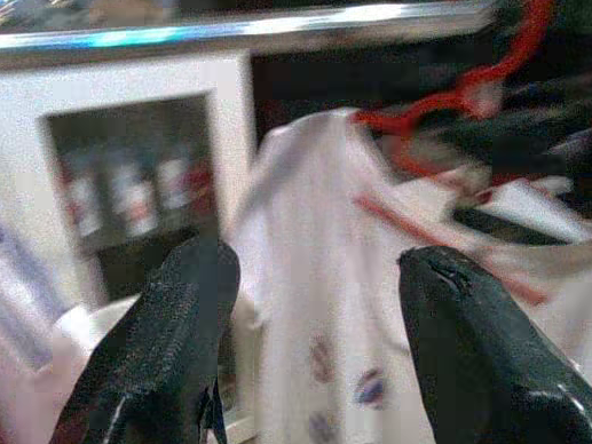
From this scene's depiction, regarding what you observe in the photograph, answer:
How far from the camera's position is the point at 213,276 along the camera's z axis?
83 millimetres

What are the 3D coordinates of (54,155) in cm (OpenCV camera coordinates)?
(-36.4, -10.1, 68.7)

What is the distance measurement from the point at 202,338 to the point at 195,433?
15 mm

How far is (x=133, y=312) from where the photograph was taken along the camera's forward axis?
0.236 ft

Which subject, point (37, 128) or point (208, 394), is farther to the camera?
point (37, 128)

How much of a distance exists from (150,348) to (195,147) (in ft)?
2.61

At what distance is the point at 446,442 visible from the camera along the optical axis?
7.8cm

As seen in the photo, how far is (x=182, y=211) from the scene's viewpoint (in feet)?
2.81

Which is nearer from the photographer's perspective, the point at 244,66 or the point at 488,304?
the point at 488,304

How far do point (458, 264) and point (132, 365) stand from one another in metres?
0.06

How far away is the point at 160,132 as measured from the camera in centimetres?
79.4

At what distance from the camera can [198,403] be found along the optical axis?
0.07m

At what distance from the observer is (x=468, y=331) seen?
72 millimetres

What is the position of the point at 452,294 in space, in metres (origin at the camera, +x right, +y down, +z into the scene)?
(0.025, 0.012, 0.076)

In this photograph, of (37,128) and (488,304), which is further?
(37,128)

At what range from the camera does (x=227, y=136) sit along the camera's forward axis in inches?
31.70

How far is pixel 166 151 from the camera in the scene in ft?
2.67

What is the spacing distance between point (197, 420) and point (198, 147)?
2.583 ft

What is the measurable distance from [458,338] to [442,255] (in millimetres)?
17

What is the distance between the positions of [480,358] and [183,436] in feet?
0.15

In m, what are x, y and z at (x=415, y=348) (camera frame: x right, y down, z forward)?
(0.024, 0.025, 0.094)
